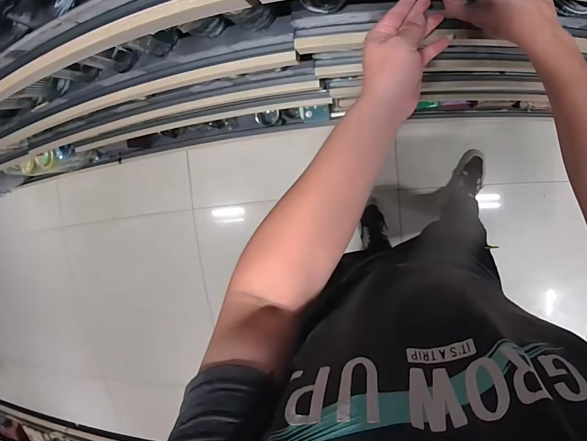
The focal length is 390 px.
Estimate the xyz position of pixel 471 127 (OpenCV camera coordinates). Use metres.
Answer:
(0.593, -0.328, 1.204)

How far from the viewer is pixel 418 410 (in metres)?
0.22

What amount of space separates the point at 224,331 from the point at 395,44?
1.007 ft

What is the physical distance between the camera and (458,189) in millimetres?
1197

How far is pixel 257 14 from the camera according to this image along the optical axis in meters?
0.48

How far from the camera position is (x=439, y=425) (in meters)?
0.21

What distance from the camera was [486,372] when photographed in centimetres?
23.5

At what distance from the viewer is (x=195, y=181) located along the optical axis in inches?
58.86

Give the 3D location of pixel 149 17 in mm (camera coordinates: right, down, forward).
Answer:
(-149, -188, 318)

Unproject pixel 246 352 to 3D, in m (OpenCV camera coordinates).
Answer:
(-0.040, 0.100, 0.290)

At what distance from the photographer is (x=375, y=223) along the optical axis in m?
1.32

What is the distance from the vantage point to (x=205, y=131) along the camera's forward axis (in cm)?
131.4

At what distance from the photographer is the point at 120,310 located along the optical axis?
1.74 m
